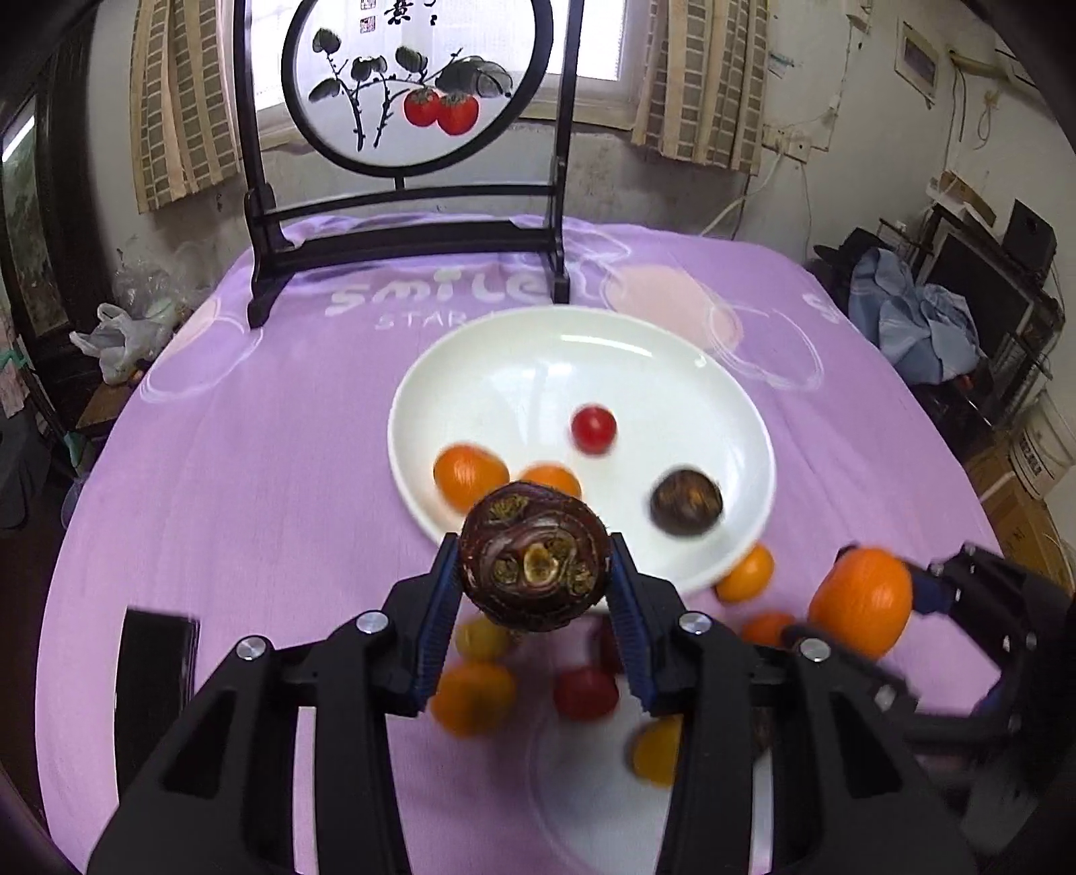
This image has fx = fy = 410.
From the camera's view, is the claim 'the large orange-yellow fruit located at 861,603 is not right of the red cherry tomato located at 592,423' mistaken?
yes

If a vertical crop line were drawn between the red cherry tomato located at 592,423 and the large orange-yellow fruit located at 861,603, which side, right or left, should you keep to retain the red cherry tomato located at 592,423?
left

